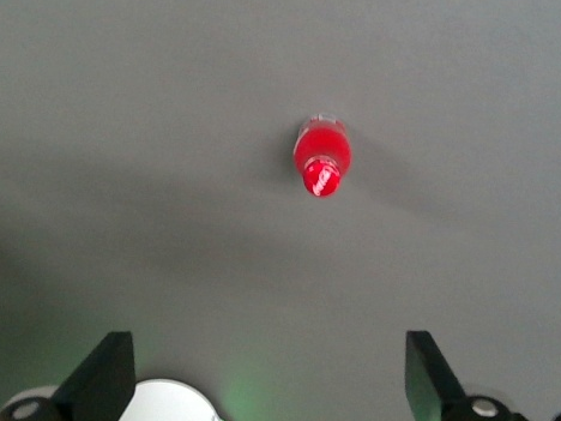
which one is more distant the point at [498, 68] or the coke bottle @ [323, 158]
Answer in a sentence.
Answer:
My answer is the point at [498, 68].
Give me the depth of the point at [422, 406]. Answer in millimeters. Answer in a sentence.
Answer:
I'd say 123 mm.
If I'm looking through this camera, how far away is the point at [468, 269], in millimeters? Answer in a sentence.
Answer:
I'd say 546 mm.
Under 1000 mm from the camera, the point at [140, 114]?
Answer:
Yes
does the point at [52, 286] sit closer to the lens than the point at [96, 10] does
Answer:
No
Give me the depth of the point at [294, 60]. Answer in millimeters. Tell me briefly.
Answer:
Roughly 479 mm from the viewpoint.
